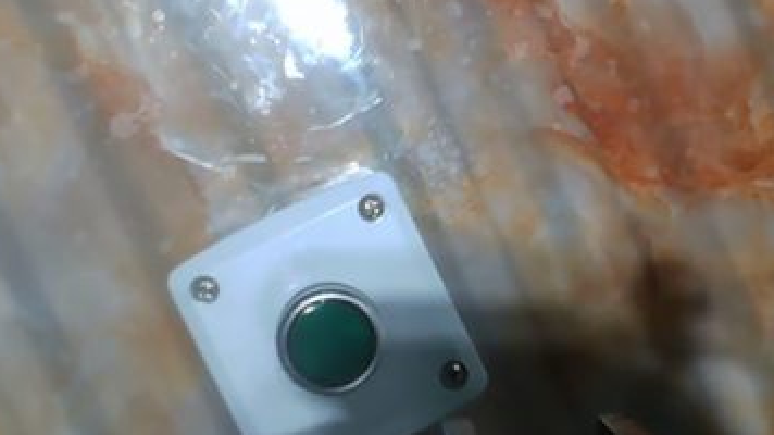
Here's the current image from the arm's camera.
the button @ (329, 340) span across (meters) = 0.026
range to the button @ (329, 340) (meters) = 0.265
